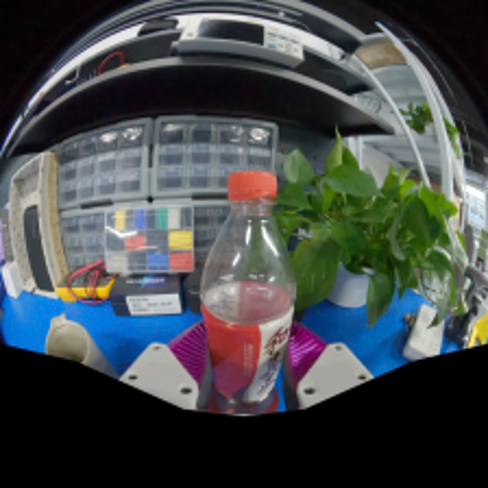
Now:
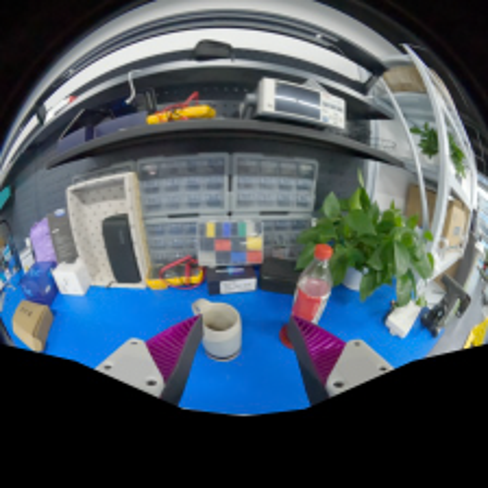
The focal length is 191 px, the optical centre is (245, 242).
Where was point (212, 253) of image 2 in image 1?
[123, 255]
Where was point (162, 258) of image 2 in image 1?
[80, 262]
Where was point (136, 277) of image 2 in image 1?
[48, 284]
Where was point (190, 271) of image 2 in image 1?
[98, 280]
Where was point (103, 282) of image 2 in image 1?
[30, 287]
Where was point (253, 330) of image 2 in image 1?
hidden
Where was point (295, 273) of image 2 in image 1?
hidden
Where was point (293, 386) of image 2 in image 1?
out of view
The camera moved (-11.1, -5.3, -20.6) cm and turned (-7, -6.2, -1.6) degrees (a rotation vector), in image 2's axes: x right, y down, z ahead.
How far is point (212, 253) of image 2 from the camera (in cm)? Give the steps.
In image 1: (123, 255)
Lens distortion: too large to triangulate
Depth by eye ≈ 54.8 cm
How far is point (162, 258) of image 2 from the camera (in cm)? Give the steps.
In image 1: (80, 262)
Lens distortion: too large to triangulate
Depth by eye ≈ 59.1 cm
